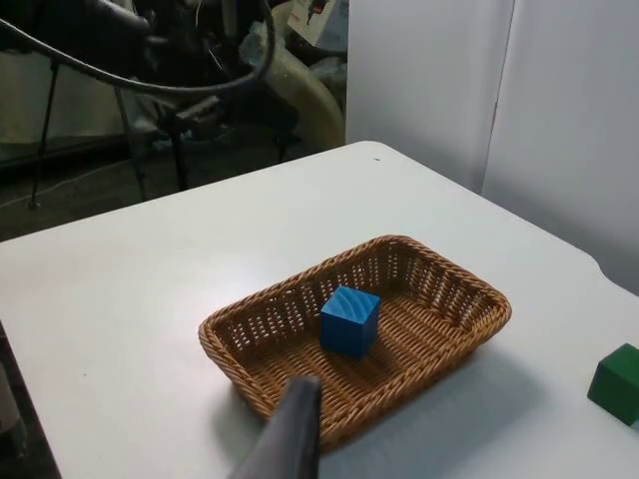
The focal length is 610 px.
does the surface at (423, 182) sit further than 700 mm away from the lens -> Yes.
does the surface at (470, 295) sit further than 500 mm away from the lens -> Yes.
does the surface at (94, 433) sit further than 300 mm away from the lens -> Yes.
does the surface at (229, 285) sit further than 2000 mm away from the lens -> No.
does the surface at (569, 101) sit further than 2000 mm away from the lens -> No.
